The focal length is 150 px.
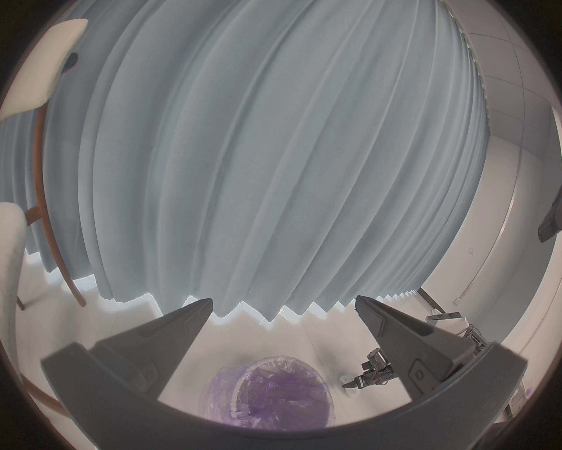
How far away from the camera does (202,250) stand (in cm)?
44.5

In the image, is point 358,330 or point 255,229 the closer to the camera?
point 255,229

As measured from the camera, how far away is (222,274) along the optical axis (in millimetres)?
446

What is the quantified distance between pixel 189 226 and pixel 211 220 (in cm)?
6.7

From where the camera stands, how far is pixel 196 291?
0.508m

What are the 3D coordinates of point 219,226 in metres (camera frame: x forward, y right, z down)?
(0.408, -0.170, 0.004)

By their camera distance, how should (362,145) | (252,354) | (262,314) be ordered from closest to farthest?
(362,145), (252,354), (262,314)

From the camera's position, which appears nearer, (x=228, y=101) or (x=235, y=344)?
(x=228, y=101)

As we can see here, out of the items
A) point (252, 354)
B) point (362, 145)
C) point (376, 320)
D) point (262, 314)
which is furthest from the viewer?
point (262, 314)

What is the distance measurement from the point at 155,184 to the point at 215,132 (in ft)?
0.642

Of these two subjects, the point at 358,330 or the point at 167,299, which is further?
the point at 358,330

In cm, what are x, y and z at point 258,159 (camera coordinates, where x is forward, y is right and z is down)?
(33.1, -5.1, -15.0)

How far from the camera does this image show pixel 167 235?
0.942ft

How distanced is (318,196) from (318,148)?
14.0cm

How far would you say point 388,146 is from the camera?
0.402 meters

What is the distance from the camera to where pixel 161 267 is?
0.305 meters

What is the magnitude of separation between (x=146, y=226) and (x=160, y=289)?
178 mm

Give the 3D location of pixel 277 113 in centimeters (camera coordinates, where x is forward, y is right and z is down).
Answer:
(28.7, -0.7, -24.4)

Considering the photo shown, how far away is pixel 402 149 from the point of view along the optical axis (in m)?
0.388

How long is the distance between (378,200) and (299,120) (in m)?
0.372

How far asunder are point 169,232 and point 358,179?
563 mm

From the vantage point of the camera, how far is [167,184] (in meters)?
0.235

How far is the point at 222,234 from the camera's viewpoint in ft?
1.355
